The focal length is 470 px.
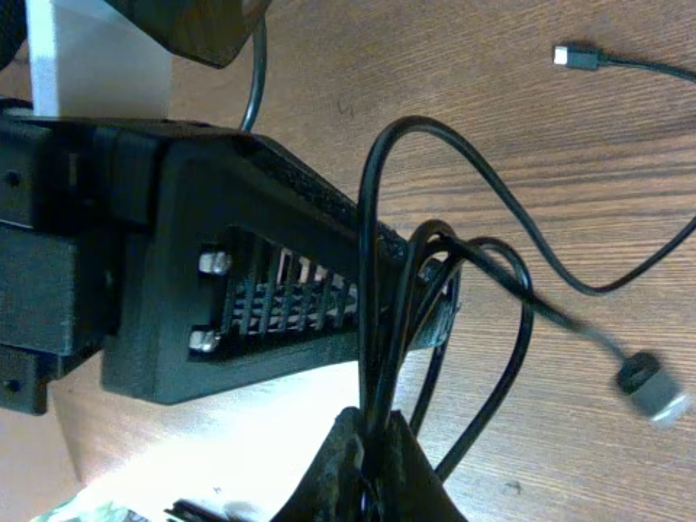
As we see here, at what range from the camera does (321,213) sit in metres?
0.115

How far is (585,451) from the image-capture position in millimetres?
270

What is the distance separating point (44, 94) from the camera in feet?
0.365

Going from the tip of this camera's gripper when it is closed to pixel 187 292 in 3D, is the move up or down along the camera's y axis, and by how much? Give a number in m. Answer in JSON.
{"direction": "up", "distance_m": 0.028}

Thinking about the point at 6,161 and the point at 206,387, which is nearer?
the point at 6,161

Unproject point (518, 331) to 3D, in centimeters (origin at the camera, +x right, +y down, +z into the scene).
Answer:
(10.4, 4.3, 28.0)

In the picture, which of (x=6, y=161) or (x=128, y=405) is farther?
(x=128, y=405)

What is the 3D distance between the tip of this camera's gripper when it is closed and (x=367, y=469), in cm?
2.3

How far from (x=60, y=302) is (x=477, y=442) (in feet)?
0.943

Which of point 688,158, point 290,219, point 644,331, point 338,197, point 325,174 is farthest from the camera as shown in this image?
point 325,174

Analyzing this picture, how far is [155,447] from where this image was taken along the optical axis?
0.636 meters

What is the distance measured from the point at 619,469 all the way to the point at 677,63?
0.713ft

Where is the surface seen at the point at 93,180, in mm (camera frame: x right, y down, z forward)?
(-55, -17, 105)

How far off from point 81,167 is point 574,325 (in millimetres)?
248

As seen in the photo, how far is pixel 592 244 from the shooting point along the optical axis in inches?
9.55

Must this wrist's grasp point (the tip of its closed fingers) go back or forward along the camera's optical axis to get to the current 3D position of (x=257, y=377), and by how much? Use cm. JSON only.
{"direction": "forward", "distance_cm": 2.9}

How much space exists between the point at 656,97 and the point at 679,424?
16.7 cm

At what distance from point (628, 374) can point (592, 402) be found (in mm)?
28

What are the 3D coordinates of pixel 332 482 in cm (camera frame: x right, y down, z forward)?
(-0.2, 3.0, 6.4)

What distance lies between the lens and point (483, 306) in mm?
292

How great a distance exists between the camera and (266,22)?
351 millimetres

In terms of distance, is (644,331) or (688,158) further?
(644,331)

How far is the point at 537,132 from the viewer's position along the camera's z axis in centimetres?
24.8

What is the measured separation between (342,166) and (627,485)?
26.7cm

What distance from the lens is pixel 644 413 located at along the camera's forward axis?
0.803 feet

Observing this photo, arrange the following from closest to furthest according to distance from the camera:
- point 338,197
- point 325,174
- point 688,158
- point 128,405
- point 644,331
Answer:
point 338,197 → point 688,158 → point 644,331 → point 325,174 → point 128,405

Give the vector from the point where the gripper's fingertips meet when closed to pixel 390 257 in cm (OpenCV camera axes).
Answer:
(0.6, -3.6, 2.8)
